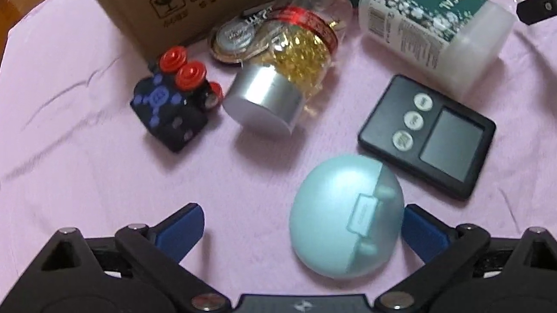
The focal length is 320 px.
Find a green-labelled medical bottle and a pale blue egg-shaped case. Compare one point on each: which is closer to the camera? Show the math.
Green-labelled medical bottle: pixel (436, 28), depth ~ 15.3 cm
Pale blue egg-shaped case: pixel (345, 229), depth ~ 12.8 cm
Depths: 12.8 < 15.3
Closer to the camera: pale blue egg-shaped case
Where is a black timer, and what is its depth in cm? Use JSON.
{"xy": [427, 137], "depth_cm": 16.0}
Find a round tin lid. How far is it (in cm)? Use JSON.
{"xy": [238, 38], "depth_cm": 20.1}
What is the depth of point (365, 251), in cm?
12.6
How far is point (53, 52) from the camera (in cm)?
24.8
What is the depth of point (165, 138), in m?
0.165
